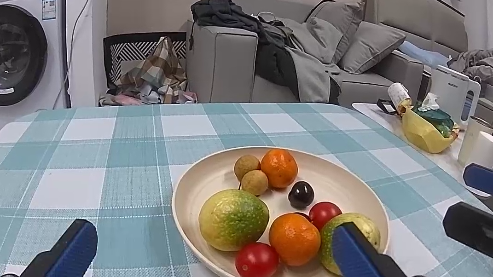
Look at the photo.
Estimate the width of the large green-yellow citrus: is it below 2.1 cm? Return JSON.
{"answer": false}
If you start at the mandarin and move toward the dark plum in the picture, do you go down or up? Return JSON.
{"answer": "up"}
As the image shows it, is the cream plate at (222, 169) left or right of the dark plum? Return JSON.
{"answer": "left"}
